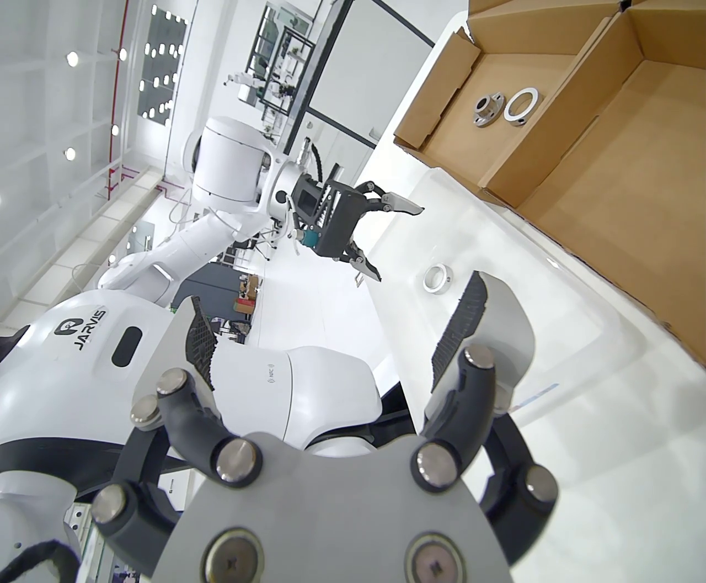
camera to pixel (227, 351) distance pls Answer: 48.3 centimetres
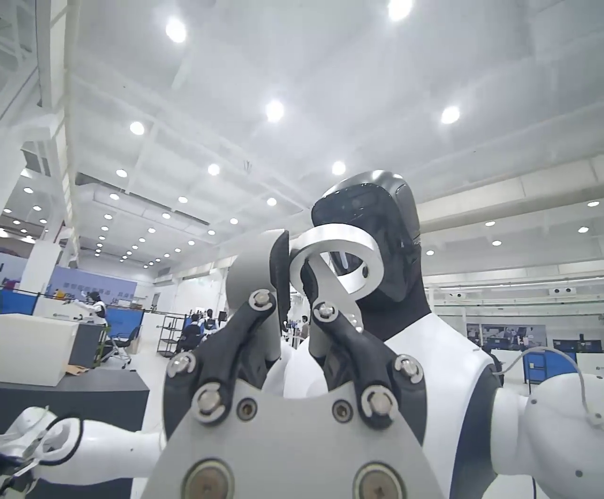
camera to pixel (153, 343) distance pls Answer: 523.2 centimetres
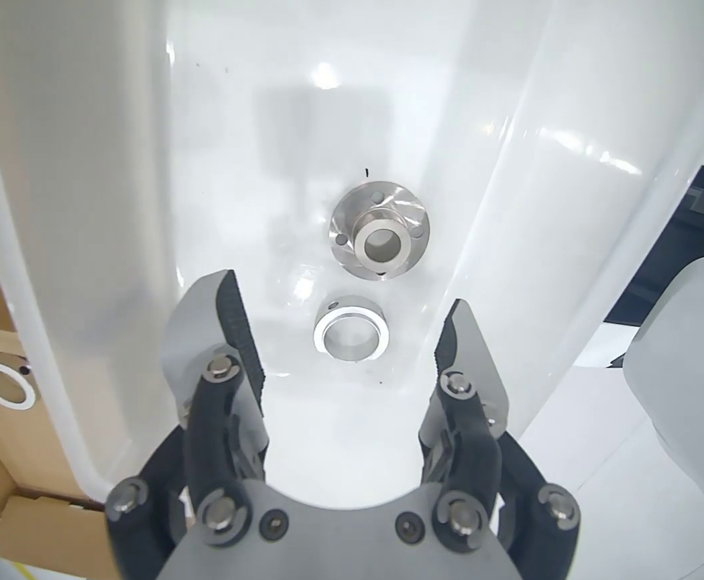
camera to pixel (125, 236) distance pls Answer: 15.9 centimetres
